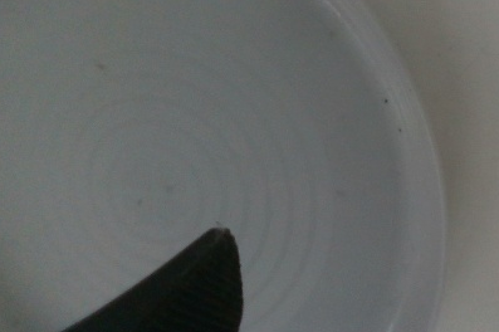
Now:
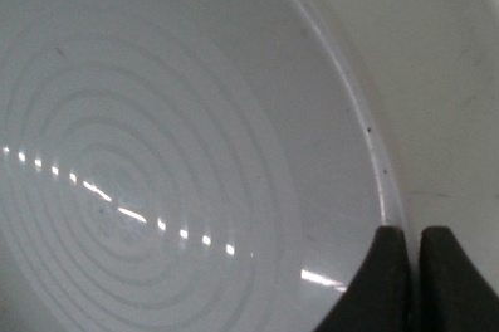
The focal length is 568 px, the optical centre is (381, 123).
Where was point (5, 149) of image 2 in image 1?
out of view
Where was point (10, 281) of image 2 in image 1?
out of view
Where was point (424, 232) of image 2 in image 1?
on the gripper
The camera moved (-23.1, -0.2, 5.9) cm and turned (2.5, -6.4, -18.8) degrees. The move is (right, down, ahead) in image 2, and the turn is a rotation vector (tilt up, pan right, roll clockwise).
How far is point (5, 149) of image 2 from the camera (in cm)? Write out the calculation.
Match in image 1: out of view, so can't triangulate
Estimated depth ≈ 15.9 cm
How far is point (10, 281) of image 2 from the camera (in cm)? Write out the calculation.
Match in image 1: out of view, so can't triangulate
Estimated depth ≈ 17.2 cm
